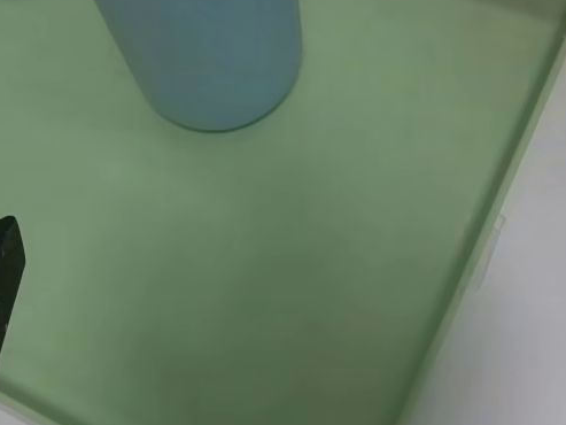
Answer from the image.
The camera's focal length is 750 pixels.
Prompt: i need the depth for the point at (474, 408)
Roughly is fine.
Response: 25 centimeters

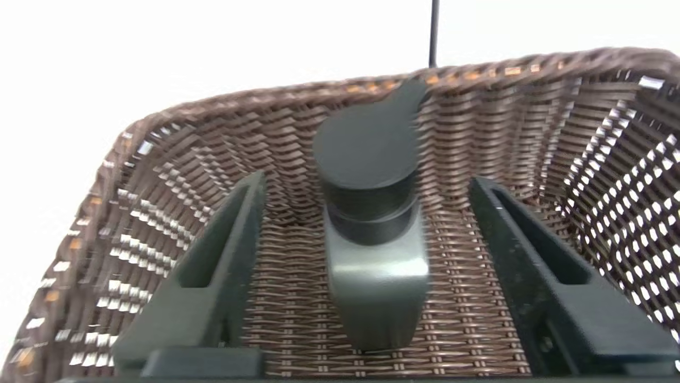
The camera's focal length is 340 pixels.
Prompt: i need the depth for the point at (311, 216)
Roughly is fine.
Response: 25 centimeters

